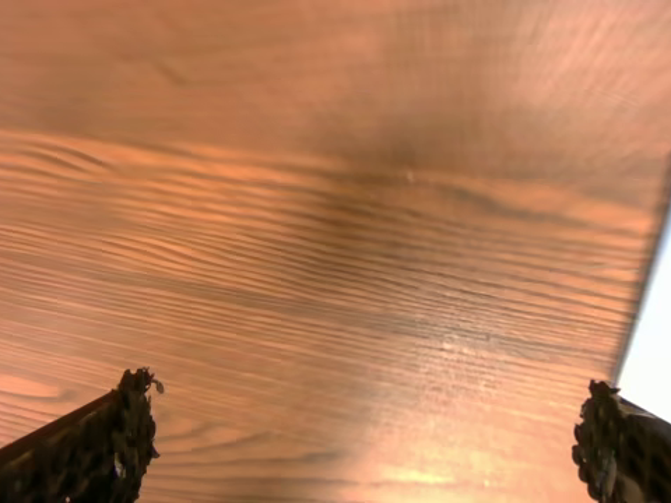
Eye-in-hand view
which one closer to camera, point [37, 248] or point [386, 97]? Reply in plain English.
=> Point [386, 97].
What is the depth value of point [87, 246], in millimetres? Reply in plain English.
=> Depth: 278 mm.
Can you tell how far point [653, 246] is from the camera, in millimetres? Reply in plain English.
=> That's 188 mm.
I'm trying to tell which is farther from the camera, point [571, 190] or point [298, 453]. Reply in plain English.
=> The more distant is point [298, 453].
